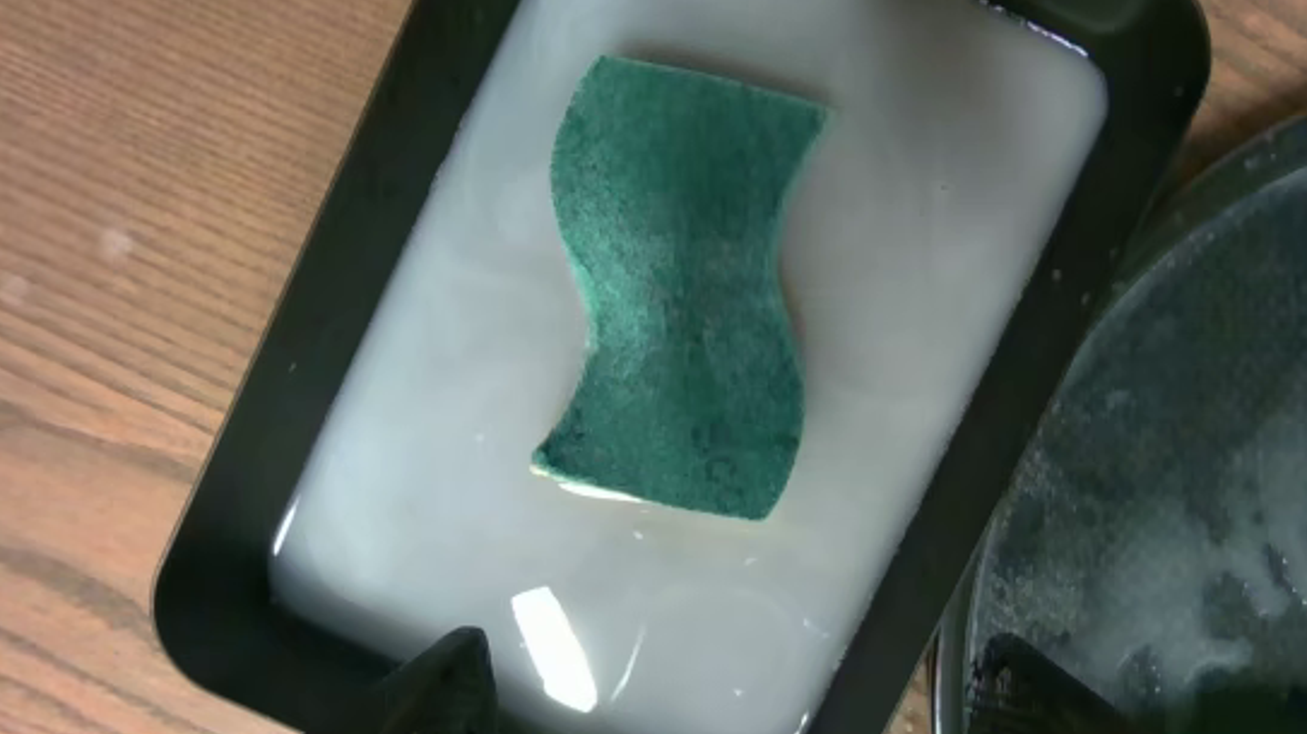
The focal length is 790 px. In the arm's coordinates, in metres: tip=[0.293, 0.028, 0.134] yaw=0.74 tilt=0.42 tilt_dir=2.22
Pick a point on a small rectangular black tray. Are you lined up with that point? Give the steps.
Small rectangular black tray: pixel (251, 650)
Going straight down, the gripper lands at: (715, 507)
Error right in the image ≈ -0.128 m
Error up in the image ≈ -0.042 m
Image right, in the arm's axes = (cos(yaw), sin(yaw)) = (cos(0.74), sin(0.74)) = (0.738, 0.674)
Image up, in the arm's axes = (-sin(yaw), cos(yaw)) = (-0.674, 0.738)
Move = error right · image right + error up · image up = -0.128 · (0.738, 0.674) + (-0.042) · (-0.674, 0.738) = (-0.066, -0.117) m
New position = tip + move = (0.293, 0.028) + (-0.066, -0.117) = (0.227, -0.089) m
Length of the move = √((-0.066)² + (-0.117)²) = 0.134 m
Lined up (within 0.02 m)? 0.134 ≥ 0.02, so no
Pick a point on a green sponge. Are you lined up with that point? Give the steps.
Green sponge: pixel (684, 143)
Going straight down, the gripper lands at: (715, 507)
Error right in the image ≈ -0.009 m
Error up in the image ≈ 0.094 m
Image right, in the arm's axes = (cos(yaw), sin(yaw)) = (cos(0.74), sin(0.74)) = (0.738, 0.674)
Image up, in the arm's axes = (-sin(yaw), cos(yaw)) = (-0.674, 0.738)
Move = error right · image right + error up · image up = -0.009 · (0.738, 0.674) + 0.094 · (-0.674, 0.738) = (-0.070, 0.063) m
New position = tip + move = (0.293, 0.028) + (-0.070, 0.063) = (0.223, 0.091) m
Length of the move = √((-0.070)² + 0.063²) = 0.094 m
Lined up (within 0.02 m)? 0.094 ≥ 0.02, so no
